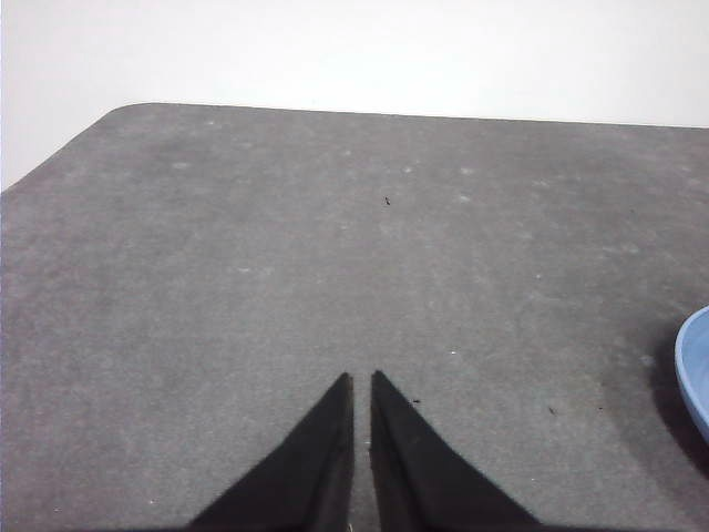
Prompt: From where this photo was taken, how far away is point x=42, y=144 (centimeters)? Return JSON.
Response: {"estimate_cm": 71.8}

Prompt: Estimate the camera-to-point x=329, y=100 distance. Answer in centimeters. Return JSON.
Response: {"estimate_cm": 71.0}

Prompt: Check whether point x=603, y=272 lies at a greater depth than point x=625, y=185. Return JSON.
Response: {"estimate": false}

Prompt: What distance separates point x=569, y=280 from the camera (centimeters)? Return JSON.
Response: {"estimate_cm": 38.3}

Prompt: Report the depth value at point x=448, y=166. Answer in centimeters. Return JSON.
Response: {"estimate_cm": 56.8}

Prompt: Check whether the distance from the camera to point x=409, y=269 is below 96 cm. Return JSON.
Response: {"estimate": true}

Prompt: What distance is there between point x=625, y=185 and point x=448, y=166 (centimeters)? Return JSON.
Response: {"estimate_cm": 19.1}

